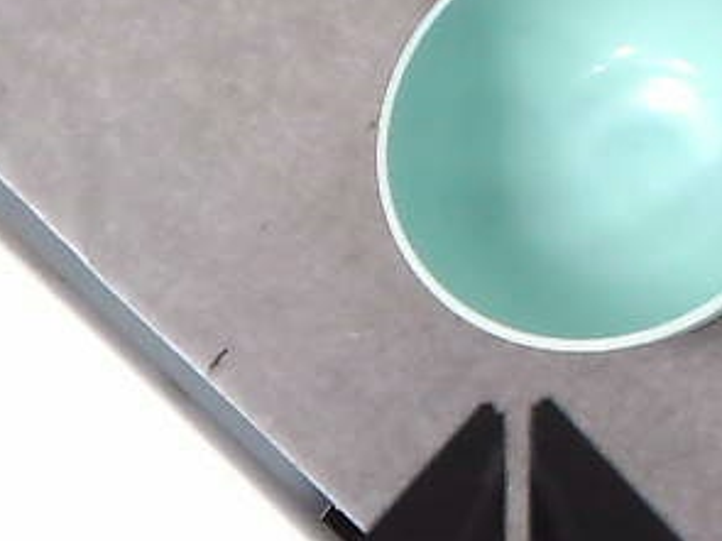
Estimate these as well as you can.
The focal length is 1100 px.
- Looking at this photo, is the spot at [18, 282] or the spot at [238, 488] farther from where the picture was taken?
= spot at [18, 282]
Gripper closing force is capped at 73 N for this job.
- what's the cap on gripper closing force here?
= Closing force is capped at 73 N.
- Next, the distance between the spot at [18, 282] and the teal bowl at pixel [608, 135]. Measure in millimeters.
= 219
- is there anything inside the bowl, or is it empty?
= Looks empty
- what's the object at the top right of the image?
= A teal bowl with a white rim
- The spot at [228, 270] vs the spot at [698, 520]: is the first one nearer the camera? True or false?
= False
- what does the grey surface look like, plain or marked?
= It's a mottled grey with a few small dark specks and a short dark mark near the edge.
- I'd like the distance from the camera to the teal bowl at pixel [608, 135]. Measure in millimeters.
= 330
